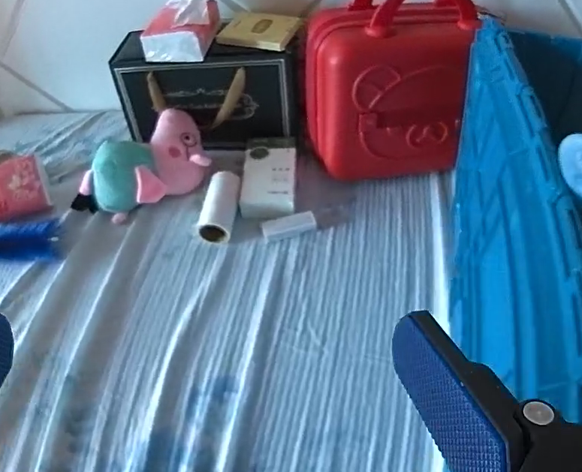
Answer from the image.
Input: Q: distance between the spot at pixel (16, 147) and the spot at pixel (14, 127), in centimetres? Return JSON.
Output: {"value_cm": 8.4}
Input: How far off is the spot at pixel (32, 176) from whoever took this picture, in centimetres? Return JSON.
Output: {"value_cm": 63.2}
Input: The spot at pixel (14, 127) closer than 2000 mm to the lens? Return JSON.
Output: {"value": true}
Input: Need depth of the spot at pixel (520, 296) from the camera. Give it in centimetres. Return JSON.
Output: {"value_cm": 25.3}
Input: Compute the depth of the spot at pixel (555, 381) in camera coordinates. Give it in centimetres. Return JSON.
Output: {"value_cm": 19.5}
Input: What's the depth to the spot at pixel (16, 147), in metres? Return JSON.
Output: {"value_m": 0.794}
